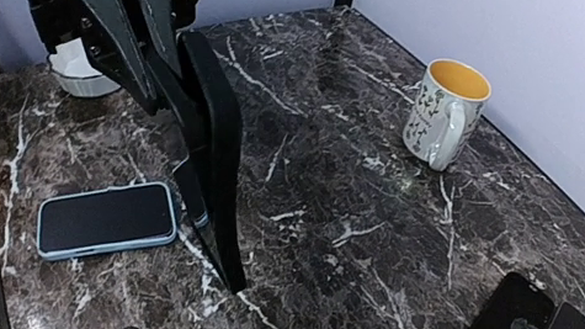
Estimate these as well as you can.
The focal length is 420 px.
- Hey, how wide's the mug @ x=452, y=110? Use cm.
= 8.1
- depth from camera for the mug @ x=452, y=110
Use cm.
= 47.6
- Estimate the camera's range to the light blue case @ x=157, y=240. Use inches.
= 15.4
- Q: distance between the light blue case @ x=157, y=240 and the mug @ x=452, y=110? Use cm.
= 35.4
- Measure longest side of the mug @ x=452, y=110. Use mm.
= 138
